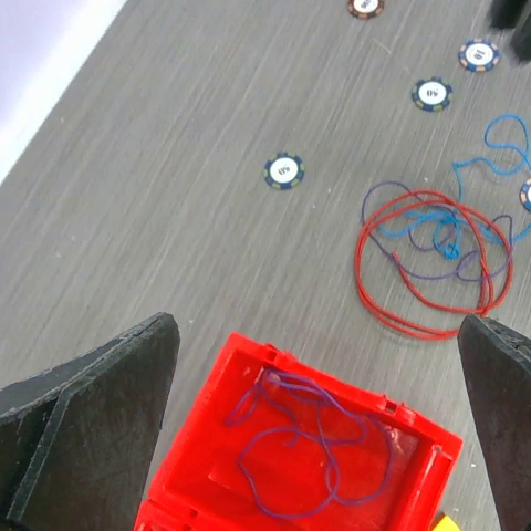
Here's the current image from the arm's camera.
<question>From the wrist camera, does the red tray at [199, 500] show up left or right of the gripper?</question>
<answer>left</answer>
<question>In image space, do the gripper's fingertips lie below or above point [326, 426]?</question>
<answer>above</answer>
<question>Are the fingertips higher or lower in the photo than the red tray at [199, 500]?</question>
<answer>higher</answer>
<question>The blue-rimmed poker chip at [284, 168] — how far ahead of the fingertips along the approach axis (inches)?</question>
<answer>11.5</answer>
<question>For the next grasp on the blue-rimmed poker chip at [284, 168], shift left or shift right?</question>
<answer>left</answer>
